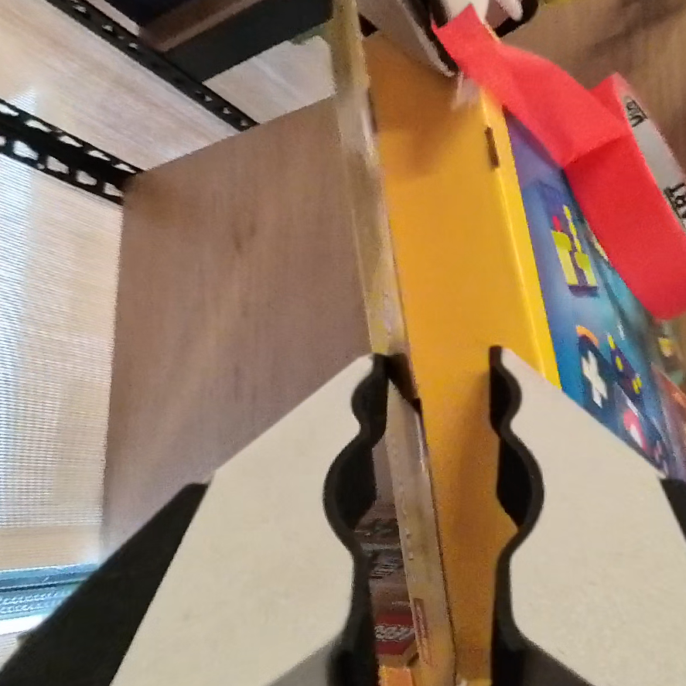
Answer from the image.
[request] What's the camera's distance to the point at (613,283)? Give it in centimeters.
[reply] About 22.2 centimeters.
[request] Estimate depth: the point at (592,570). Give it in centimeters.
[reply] About 7.2 centimeters.
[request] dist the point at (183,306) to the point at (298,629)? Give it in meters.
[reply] About 0.621 meters.
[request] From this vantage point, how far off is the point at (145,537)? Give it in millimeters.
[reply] About 89 millimeters.
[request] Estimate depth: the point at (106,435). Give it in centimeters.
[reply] About 70.6 centimeters.
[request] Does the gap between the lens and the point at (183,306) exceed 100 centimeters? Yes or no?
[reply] No.
